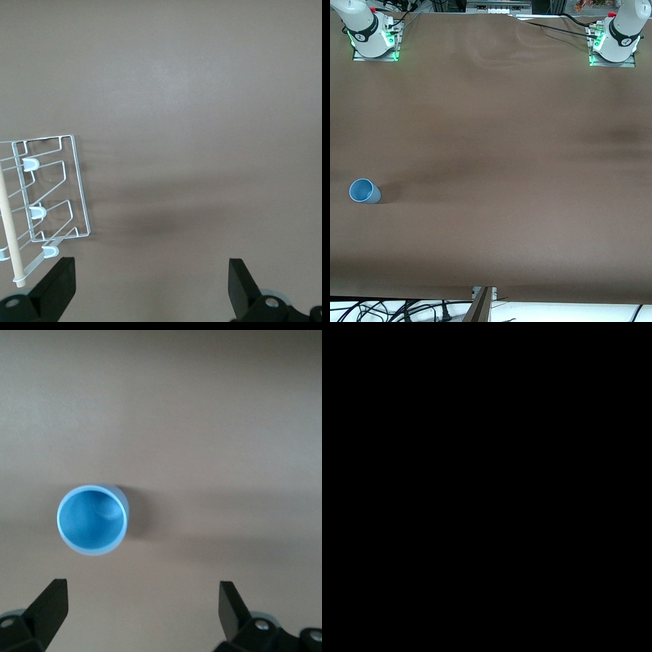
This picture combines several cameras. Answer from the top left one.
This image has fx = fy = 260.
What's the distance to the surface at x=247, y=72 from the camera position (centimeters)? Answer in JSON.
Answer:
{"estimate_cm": 52.6}
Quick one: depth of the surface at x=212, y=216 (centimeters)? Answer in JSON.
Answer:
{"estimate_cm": 57.6}
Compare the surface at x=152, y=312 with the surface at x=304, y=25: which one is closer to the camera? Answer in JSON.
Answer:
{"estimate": "surface at x=304, y=25"}
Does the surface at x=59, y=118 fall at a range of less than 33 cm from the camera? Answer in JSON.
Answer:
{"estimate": false}
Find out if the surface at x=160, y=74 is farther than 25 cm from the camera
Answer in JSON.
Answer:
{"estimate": true}
